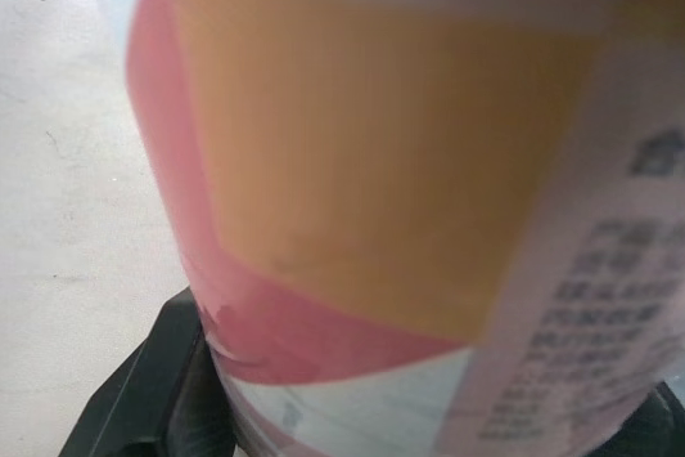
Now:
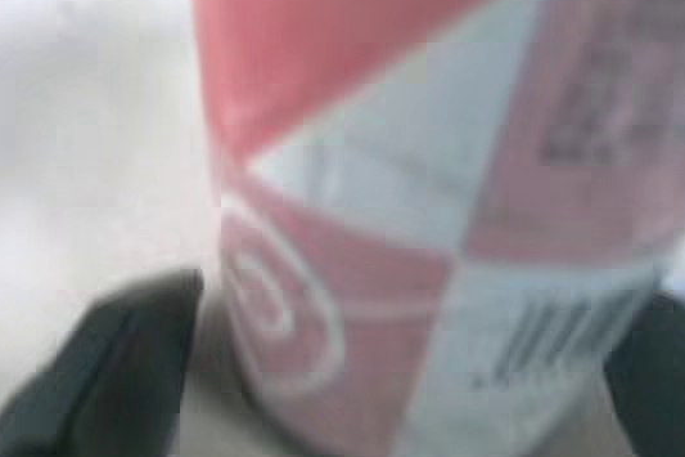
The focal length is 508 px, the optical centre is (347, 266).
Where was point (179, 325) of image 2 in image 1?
on the gripper
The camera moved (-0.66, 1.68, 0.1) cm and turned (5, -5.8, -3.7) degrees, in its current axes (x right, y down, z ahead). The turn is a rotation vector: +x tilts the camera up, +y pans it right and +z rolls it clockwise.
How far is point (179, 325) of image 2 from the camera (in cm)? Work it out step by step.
Match in image 1: it moves with the camera, so can't triangulate
Depth by eye: about 8.0 cm
